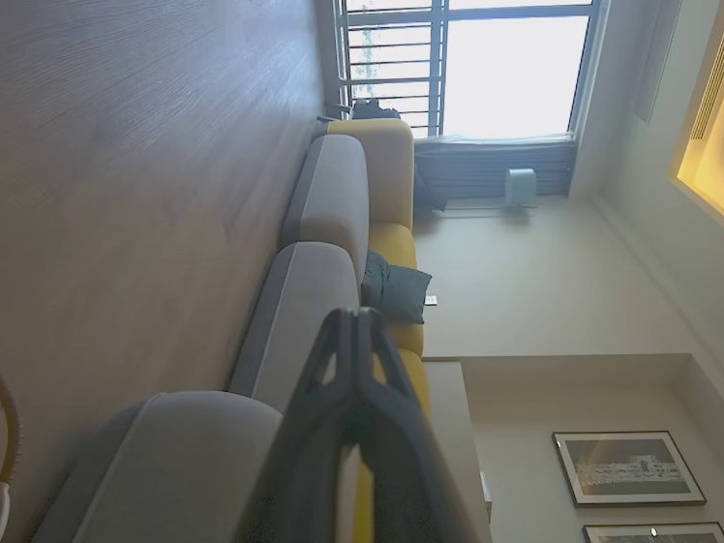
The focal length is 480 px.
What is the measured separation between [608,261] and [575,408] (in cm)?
106.2

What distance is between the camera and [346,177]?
2.260 m

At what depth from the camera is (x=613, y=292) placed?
2786 mm

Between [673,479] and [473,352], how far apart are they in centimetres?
105.7

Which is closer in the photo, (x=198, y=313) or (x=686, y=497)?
(x=198, y=313)

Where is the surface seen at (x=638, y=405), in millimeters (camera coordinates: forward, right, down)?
(2468, 1448, 702)

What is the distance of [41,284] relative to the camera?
2.195ft

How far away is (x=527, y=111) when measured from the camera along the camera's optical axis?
3543 mm

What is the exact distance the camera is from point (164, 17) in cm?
102.7

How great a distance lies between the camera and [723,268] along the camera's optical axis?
243.2cm

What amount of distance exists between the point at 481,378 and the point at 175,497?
2.107 meters

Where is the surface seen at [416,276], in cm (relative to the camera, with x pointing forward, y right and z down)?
(238.1, 27.0, 2.4)

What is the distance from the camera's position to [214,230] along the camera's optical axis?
1.314 m

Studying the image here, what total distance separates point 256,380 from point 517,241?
2400 mm

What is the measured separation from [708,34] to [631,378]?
1.906m

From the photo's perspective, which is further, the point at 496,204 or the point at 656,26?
the point at 496,204

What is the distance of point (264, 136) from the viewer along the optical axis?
179.0 cm

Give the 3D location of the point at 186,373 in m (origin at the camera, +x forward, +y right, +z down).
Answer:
(1.134, -0.417, 0.241)

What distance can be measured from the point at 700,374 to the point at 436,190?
2087 mm

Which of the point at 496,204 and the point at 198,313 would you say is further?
the point at 496,204

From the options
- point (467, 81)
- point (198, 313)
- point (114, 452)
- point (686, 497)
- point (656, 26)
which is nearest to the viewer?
point (114, 452)

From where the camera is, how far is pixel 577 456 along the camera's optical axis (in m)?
2.248

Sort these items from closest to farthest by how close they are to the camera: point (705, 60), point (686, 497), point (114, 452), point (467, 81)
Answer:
point (114, 452) < point (686, 497) < point (705, 60) < point (467, 81)
